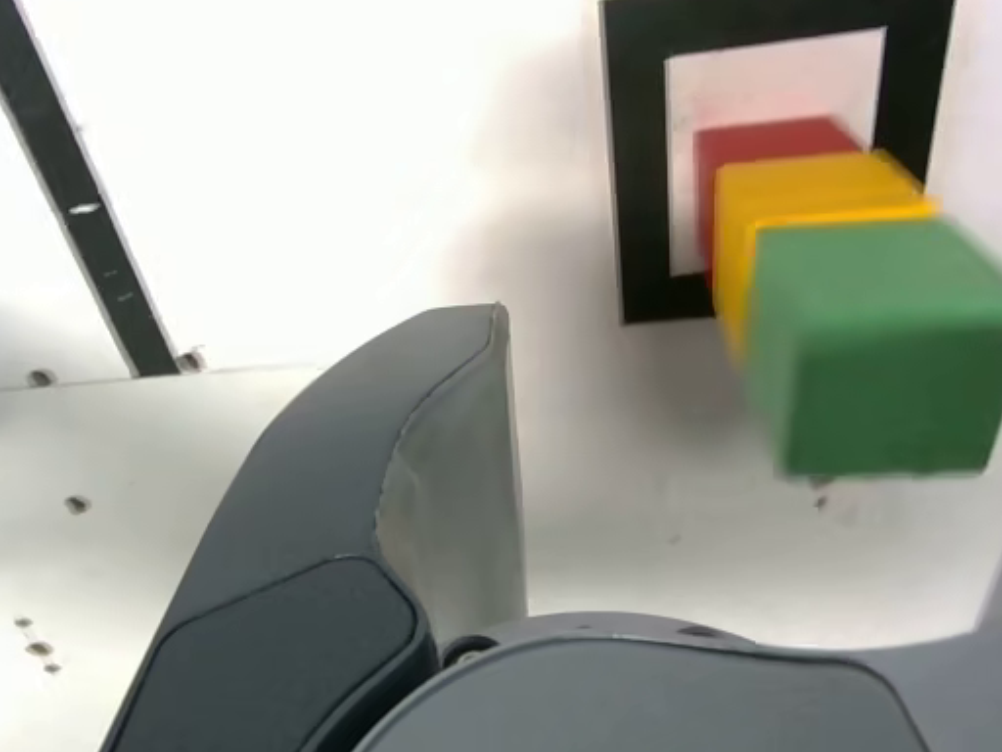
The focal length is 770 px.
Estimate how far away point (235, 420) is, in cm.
30.6
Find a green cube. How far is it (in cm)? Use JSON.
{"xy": [889, 328], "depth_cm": 13.1}
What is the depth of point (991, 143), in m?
0.230
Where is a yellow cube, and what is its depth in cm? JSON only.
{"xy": [820, 190], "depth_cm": 17.8}
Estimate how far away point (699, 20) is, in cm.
21.7
